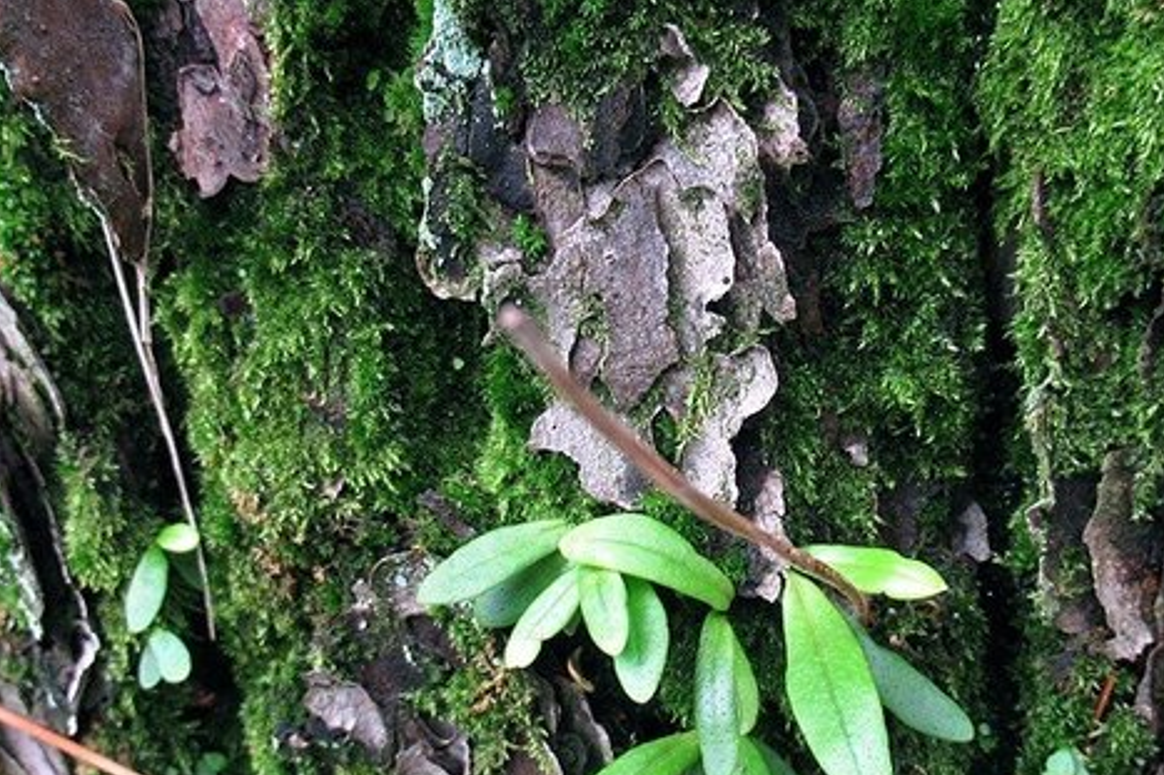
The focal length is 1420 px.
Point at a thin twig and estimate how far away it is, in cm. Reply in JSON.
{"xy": [155, 399], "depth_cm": 19.8}
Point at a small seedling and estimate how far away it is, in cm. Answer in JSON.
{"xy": [153, 606], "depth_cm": 19.9}
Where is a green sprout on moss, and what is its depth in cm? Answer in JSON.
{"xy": [719, 694], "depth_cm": 16.9}
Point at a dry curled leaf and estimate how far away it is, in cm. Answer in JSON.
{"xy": [71, 66], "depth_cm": 17.7}
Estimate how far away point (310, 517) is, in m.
0.189
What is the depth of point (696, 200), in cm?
17.2
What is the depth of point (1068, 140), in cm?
17.1
